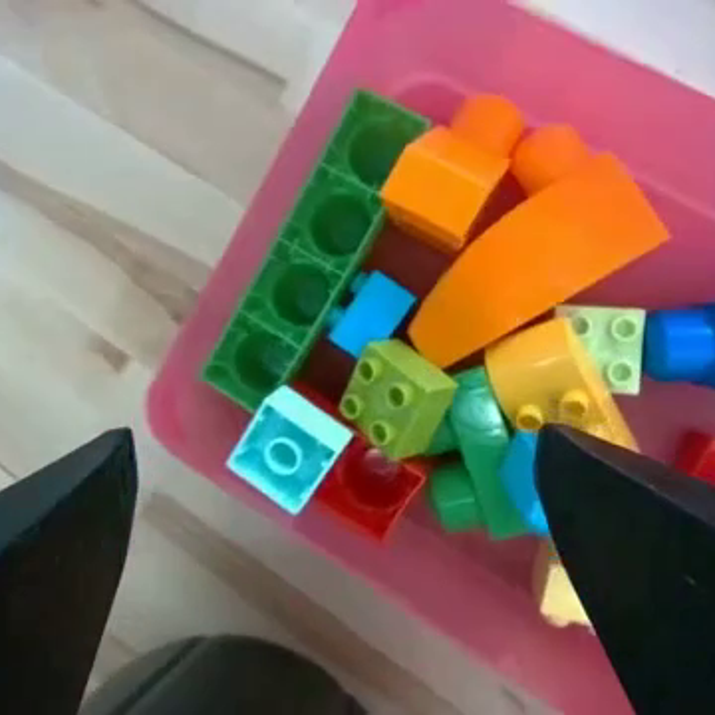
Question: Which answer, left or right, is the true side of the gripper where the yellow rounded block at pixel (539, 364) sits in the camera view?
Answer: right

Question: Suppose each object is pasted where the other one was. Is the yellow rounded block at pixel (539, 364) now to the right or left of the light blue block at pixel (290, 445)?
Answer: left

